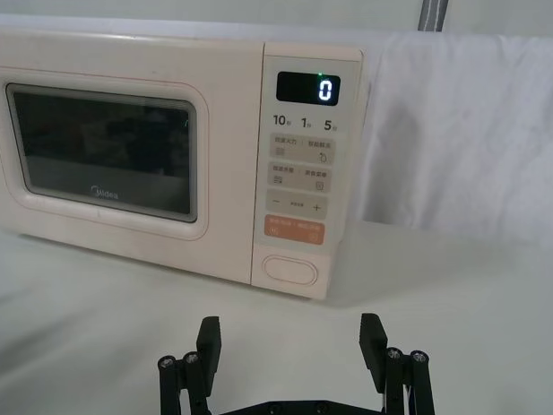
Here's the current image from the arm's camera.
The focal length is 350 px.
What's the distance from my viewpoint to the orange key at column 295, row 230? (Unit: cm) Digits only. 34.3
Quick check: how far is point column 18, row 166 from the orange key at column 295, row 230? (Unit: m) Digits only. 0.332
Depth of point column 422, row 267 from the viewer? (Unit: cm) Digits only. 47.4
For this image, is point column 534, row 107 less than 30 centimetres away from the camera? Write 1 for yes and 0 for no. 0
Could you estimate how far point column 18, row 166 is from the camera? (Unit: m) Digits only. 0.404
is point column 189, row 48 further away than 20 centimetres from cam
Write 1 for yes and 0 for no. 1
